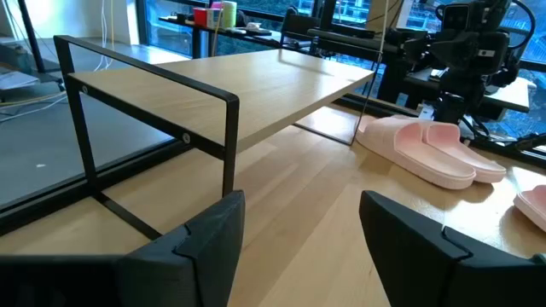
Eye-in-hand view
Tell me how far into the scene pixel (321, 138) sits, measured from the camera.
550 mm

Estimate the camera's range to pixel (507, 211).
412 mm

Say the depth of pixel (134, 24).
4166 mm

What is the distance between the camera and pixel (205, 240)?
66 mm

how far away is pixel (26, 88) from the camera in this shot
2575 mm

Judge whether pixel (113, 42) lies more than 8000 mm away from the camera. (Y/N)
N

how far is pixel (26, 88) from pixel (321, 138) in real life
3225 mm

